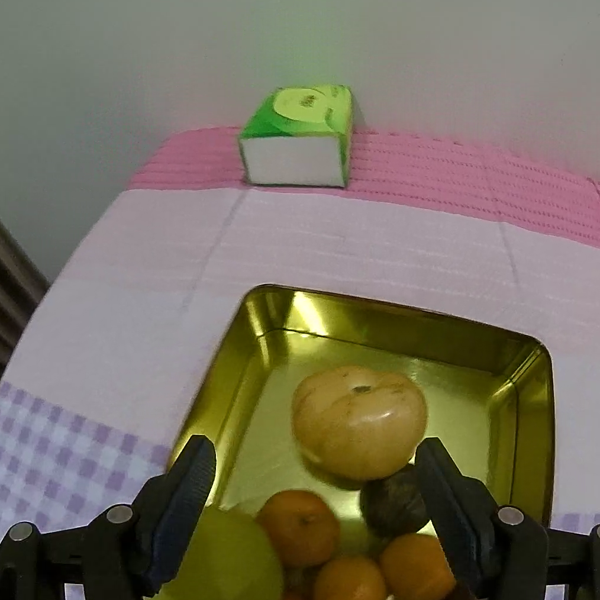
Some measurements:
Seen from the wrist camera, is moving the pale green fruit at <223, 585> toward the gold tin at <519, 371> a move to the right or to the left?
right
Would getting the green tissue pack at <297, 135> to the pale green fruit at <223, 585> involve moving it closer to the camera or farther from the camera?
closer
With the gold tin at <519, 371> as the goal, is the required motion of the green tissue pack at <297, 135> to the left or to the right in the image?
right
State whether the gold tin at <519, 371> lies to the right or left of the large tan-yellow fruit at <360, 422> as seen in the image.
right
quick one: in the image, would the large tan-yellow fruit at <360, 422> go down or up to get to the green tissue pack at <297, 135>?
up
